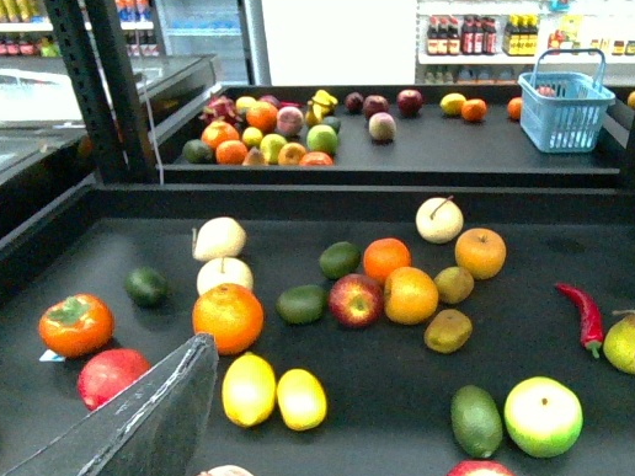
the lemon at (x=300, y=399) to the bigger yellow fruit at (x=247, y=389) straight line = 6.4 cm
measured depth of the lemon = 58.4 cm
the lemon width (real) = 5.9 cm
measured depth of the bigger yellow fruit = 58.1 cm
